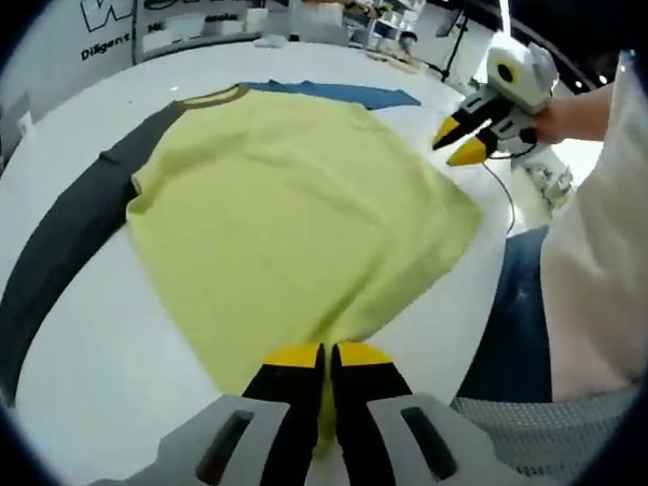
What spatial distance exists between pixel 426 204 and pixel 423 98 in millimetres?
562

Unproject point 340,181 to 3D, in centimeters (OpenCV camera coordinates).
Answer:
(1.5, -5.7, 20.7)

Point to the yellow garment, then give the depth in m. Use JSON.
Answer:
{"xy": [294, 207], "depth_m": 0.177}

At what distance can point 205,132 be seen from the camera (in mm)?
209

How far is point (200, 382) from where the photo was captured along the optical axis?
0.094 m

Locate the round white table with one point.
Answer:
(90, 347)

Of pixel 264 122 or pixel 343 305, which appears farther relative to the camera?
pixel 264 122

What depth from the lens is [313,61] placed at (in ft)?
1.770

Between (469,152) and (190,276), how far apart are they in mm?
275

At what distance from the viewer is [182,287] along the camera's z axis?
0.121 meters

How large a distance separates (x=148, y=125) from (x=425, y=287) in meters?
0.362

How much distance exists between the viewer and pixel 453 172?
11.28 inches

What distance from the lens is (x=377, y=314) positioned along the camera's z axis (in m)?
0.142

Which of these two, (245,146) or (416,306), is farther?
(245,146)

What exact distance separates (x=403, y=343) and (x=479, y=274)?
118 mm

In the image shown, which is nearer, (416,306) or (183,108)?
(416,306)

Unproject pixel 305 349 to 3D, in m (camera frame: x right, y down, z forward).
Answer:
(-0.008, 0.050, 0.099)

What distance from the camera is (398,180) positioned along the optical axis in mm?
232

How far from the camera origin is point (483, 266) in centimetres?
19.4
